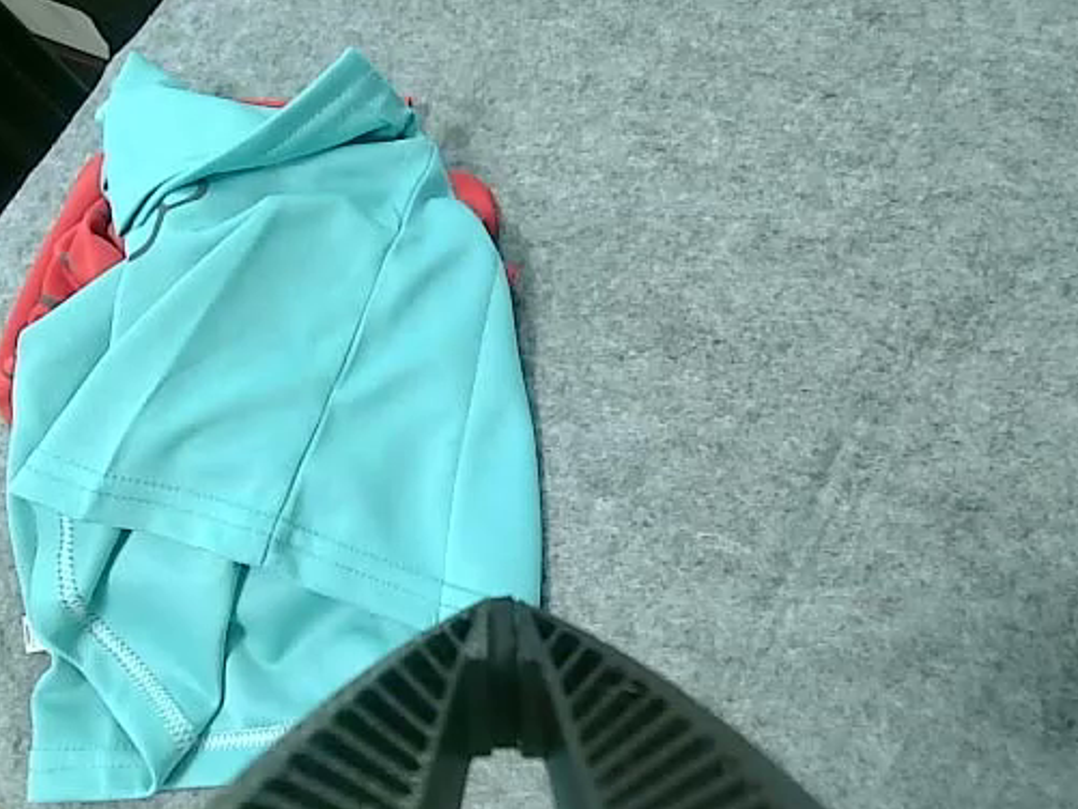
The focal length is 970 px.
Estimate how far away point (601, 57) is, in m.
0.38
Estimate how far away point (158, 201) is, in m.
0.33
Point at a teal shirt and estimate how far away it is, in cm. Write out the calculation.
Location: (276, 373)
Opposite edges: (9, 438), (525, 390)
Apparent size = √((525 − 9)² + (438 − 390)²) = 518 px
Real size ≈ 17.1 cm
Distance from the camera = focal length × real size ÷ apparent size = 970 × 17.1 ÷ 518 = 32.0 cm
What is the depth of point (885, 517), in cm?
29.6
